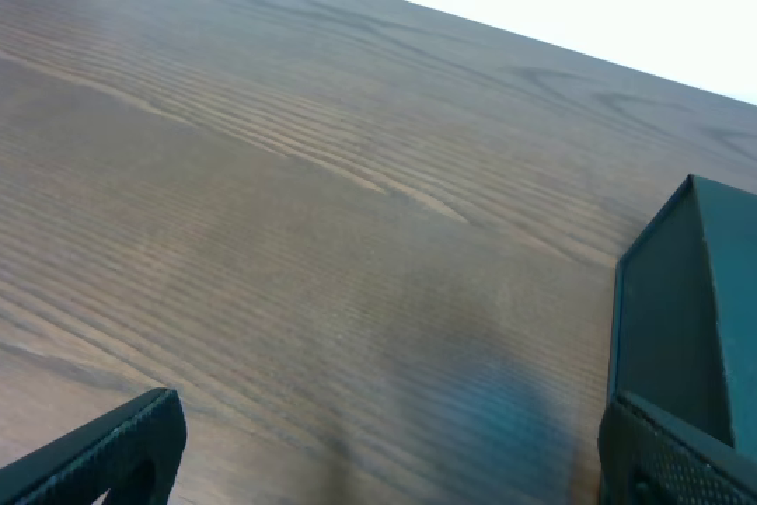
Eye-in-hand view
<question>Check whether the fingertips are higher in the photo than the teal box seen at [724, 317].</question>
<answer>no</answer>
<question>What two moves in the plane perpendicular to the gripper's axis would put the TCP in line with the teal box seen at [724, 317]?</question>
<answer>right: 13.4 cm, down: 3.0 cm</answer>
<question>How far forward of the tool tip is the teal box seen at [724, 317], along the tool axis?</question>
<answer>around 8.0 cm</answer>
